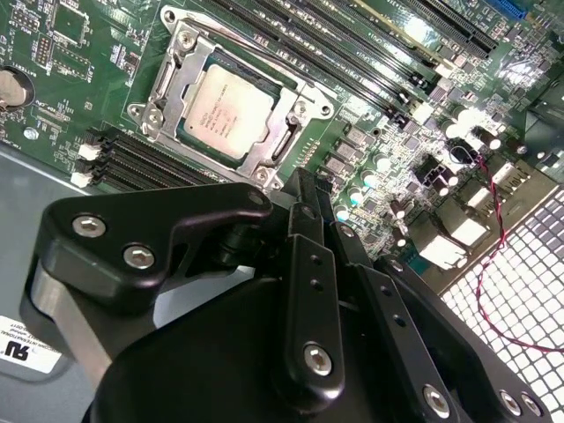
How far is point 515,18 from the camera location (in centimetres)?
16.8

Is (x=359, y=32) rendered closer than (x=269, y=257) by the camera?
No

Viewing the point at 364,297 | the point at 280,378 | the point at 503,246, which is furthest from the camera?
the point at 503,246

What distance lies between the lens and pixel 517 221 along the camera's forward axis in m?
0.185

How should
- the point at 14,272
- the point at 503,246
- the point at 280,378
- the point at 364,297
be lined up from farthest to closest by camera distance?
the point at 503,246, the point at 14,272, the point at 364,297, the point at 280,378

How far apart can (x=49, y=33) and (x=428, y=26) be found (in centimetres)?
19.6

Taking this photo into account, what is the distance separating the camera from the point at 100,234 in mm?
71

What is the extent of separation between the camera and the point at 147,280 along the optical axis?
6.7cm

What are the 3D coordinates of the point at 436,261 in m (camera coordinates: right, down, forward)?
(0.093, 0.031, 0.208)

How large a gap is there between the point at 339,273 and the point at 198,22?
0.144 metres

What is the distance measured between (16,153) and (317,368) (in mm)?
240

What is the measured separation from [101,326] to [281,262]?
47mm

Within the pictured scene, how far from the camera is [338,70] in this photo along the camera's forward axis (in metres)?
0.183

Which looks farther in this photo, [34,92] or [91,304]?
[34,92]

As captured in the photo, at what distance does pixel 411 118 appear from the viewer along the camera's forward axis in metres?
0.179

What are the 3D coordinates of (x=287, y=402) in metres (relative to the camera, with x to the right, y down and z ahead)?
(0.001, 0.034, 0.061)

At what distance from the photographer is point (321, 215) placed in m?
0.132

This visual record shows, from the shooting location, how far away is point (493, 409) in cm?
7.6

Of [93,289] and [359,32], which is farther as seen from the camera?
[359,32]

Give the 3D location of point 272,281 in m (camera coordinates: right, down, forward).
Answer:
(-0.002, 0.018, 0.088)

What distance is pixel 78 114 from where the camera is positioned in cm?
20.4

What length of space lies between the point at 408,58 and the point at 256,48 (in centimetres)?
7.8

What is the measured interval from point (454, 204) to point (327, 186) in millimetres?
100
